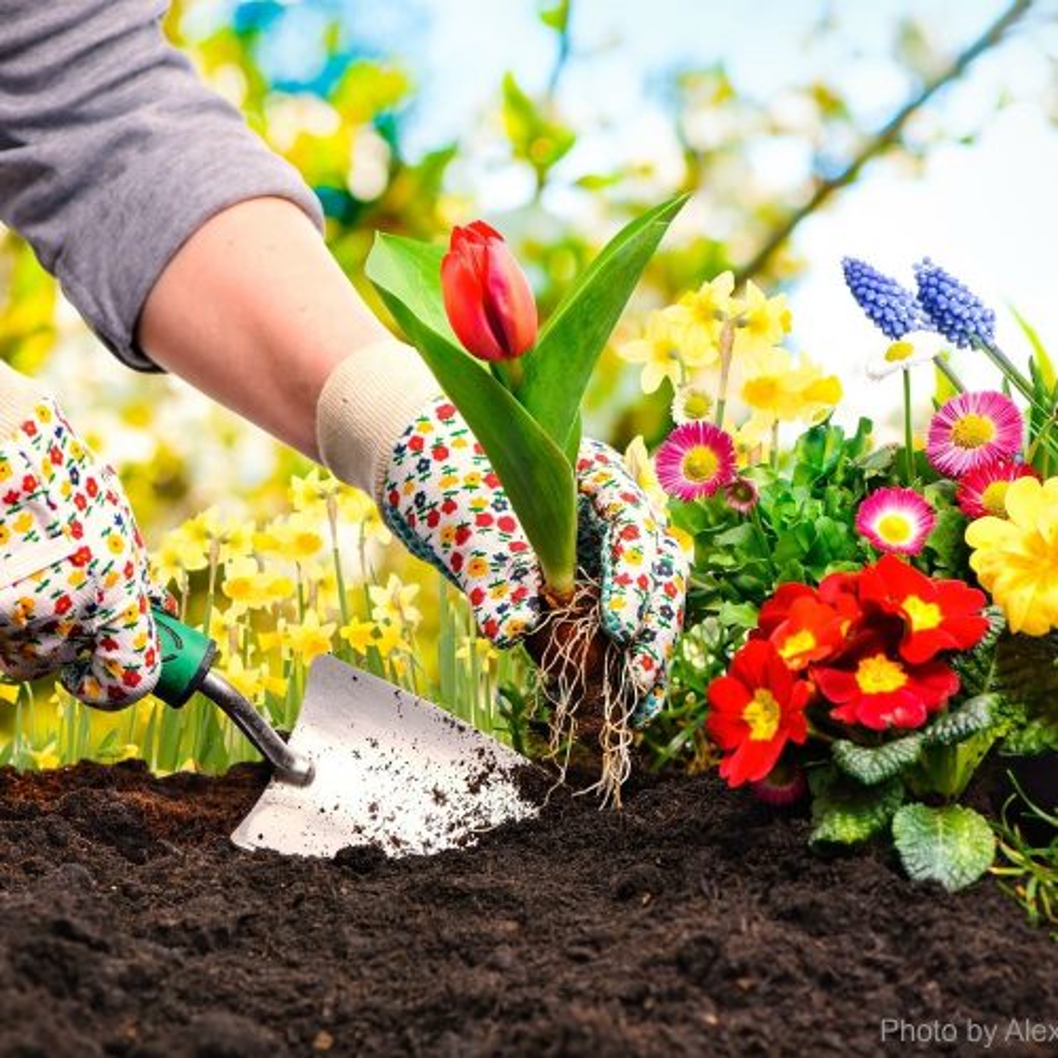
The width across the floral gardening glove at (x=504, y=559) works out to 10cm.
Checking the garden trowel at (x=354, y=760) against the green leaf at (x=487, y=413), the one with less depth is the green leaf.
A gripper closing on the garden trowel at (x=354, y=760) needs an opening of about 9cm.
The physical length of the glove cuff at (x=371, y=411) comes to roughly 7cm.
